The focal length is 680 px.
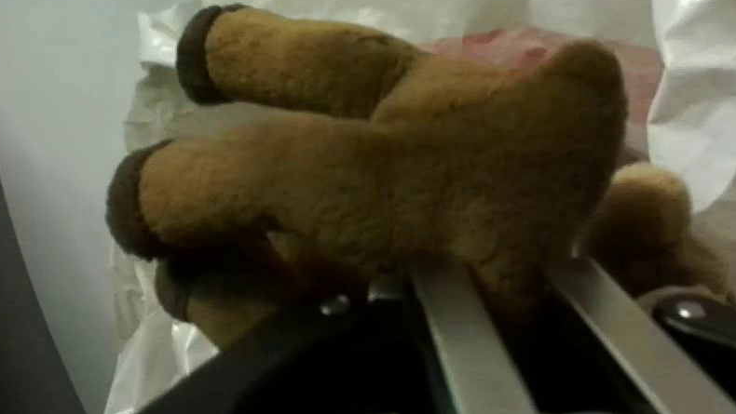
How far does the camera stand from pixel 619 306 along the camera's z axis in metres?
0.113

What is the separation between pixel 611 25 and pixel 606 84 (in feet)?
0.312

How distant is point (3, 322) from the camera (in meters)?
2.787

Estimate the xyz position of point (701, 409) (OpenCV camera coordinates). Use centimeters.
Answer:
(4.2, 2.6, 8.9)

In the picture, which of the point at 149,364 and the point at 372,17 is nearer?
the point at 372,17

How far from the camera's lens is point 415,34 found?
239mm

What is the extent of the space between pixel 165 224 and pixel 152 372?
216 millimetres

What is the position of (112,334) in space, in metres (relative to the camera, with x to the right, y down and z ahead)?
(-0.160, 0.080, 0.428)

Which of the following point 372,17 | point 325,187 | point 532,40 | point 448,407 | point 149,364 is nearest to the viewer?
point 448,407

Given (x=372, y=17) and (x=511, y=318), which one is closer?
(x=511, y=318)

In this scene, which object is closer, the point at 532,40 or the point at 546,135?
the point at 546,135

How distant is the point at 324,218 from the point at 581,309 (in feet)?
0.144

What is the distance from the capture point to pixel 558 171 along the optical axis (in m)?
0.115

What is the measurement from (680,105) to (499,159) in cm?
10.6

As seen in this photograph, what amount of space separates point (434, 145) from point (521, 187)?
0.016 m

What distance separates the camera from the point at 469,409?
86 mm

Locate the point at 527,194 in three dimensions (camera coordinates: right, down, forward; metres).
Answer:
(0.027, -0.002, 0.115)

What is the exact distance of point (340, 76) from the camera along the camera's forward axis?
0.126 metres

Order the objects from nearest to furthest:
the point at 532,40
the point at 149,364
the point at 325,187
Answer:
the point at 325,187
the point at 532,40
the point at 149,364

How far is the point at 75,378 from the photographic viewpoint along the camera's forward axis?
1.558 feet

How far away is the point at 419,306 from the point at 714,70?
0.428ft

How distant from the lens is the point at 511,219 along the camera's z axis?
11.6 cm

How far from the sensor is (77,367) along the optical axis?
0.471 metres
